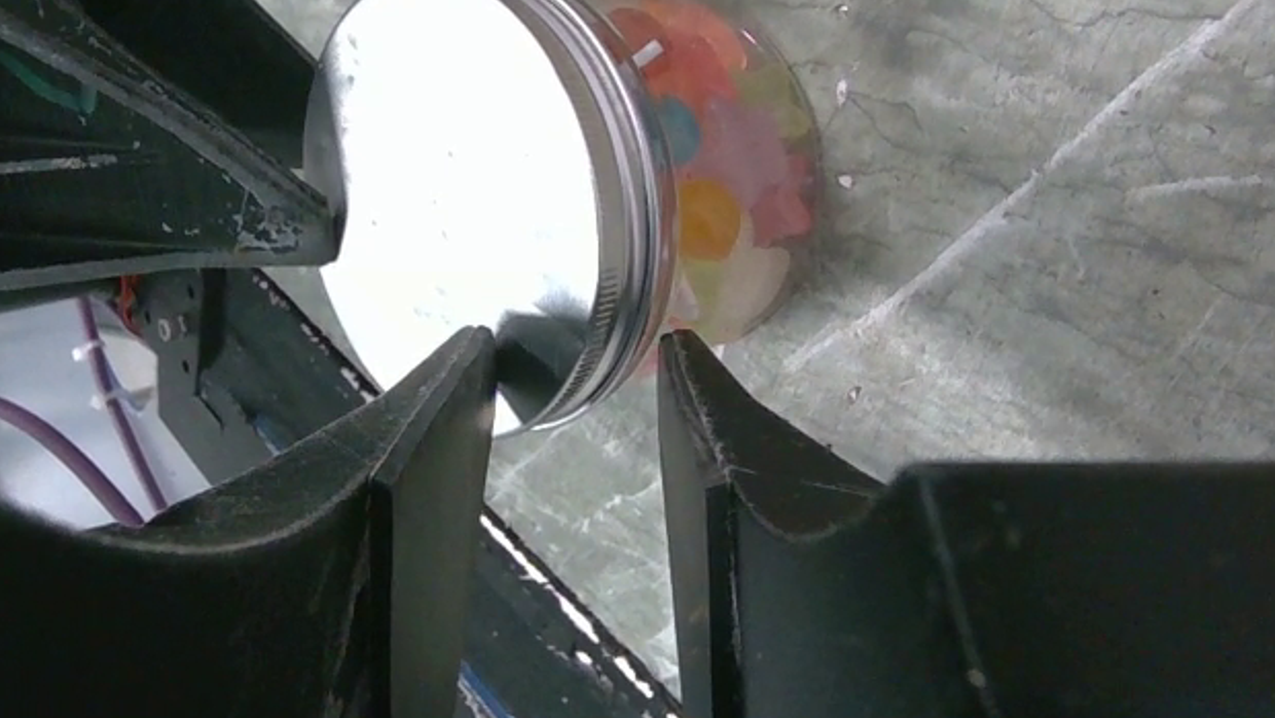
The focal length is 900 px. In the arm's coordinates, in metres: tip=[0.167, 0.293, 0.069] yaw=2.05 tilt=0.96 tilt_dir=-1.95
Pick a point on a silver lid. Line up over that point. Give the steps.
Silver lid: pixel (508, 188)
Spot straight below the gripper: (578, 346)
Offset right in the image ≈ -0.006 m
Offset up in the image ≈ 0.027 m
Image right, in the arm's axes = (cos(yaw), sin(yaw)) = (cos(2.05), sin(2.05)) = (-0.461, 0.887)
Image up, in the arm's axes = (-sin(yaw), cos(yaw)) = (-0.887, -0.461)
Move = offset right × image right + offset up × image up = -0.006 × (-0.461, 0.887) + 0.027 × (-0.887, -0.461) = (-0.021, -0.018) m
Target = tip + move = (0.167, 0.293) + (-0.021, -0.018) = (0.146, 0.275) m
Length of the move = √((-0.021)² + (-0.018)²) = 0.028 m
Lined up before moving (within 0.02 m)? 0.028 ≥ 0.02, so no
